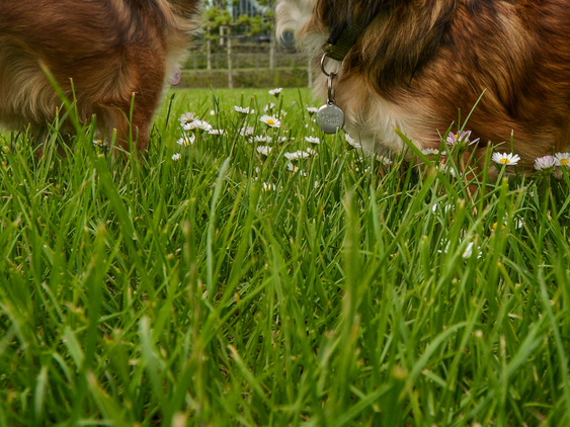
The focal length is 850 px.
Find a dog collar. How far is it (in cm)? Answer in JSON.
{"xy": [336, 57], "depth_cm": 55.6}
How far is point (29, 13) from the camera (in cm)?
53.1
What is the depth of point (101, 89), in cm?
56.7
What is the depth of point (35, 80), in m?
0.549
